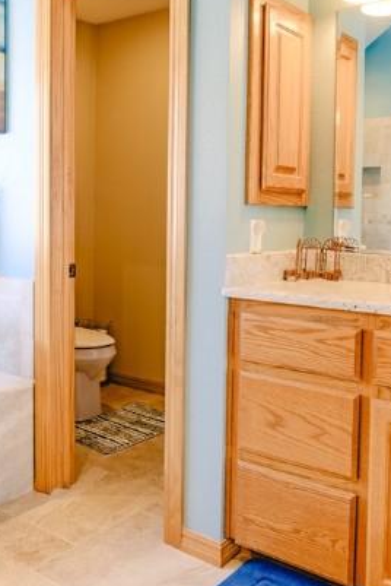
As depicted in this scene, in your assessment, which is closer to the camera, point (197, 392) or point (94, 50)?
point (197, 392)

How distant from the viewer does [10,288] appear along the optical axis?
2853 mm

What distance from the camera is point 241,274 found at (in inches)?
84.8

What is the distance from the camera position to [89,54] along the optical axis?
14.4ft

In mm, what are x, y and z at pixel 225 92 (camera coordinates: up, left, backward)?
(669, -100, -2023)

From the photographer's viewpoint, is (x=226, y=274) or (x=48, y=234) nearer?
(x=226, y=274)

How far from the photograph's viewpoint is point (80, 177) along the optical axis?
178 inches

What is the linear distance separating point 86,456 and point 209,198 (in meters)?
1.64

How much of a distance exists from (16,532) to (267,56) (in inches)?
78.5

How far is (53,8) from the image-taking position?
8.26 feet

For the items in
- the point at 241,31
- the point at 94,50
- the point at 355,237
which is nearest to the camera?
the point at 241,31

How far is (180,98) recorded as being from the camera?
2111mm

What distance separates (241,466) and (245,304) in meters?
0.56

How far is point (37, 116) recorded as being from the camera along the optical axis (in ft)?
8.57

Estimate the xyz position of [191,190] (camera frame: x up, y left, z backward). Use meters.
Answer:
(0.36, 0.01, -2.15)

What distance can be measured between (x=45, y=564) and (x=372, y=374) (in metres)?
1.30

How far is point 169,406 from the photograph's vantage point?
2298mm

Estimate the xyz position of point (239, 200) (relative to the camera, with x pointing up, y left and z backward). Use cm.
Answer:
(32, -16, -213)

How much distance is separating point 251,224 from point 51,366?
43.5 inches

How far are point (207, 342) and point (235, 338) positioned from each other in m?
0.11

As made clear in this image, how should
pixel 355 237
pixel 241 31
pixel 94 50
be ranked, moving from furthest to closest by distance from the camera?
1. pixel 94 50
2. pixel 355 237
3. pixel 241 31

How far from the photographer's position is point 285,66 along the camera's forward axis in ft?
7.45
